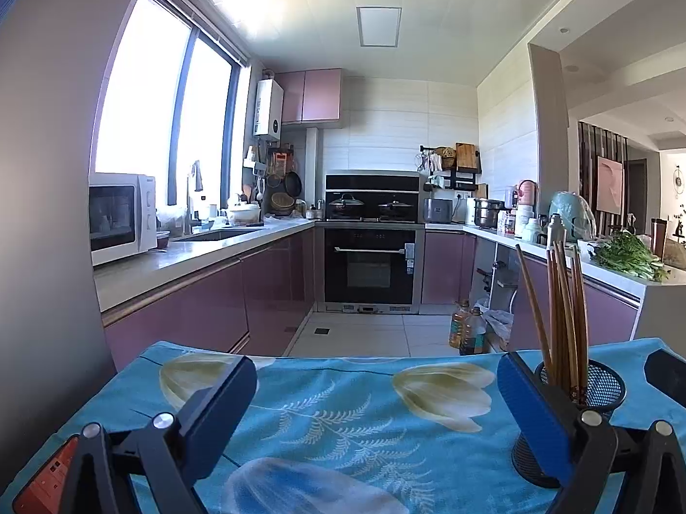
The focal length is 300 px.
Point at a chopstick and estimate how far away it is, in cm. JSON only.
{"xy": [544, 345], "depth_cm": 23.3}
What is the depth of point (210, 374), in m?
0.334
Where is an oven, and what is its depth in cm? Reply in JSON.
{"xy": [371, 262], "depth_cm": 252.3}
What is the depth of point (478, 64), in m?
2.126
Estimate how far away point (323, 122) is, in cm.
258.6
